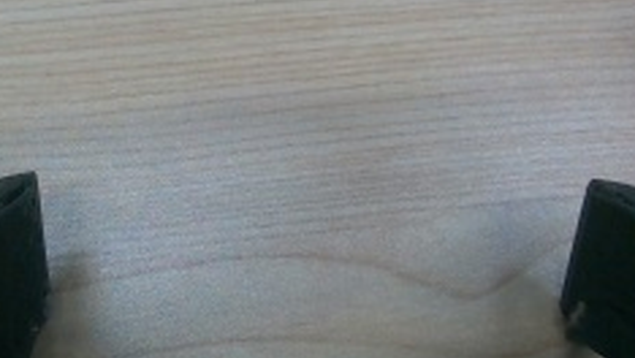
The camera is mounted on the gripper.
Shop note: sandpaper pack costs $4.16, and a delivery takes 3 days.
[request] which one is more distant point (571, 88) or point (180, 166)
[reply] point (571, 88)
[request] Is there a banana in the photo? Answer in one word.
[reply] No
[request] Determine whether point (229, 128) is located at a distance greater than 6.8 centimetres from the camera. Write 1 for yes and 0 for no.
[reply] 1
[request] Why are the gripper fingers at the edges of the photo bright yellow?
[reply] They aren't bright yellow; the gripper fingers are black.
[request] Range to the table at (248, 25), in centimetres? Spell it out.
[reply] fifteen centimetres
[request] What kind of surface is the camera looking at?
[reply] It is a light surface with a wood grain pattern.
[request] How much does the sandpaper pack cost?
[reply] $4.16
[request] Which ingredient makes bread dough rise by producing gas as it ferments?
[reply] Yeast
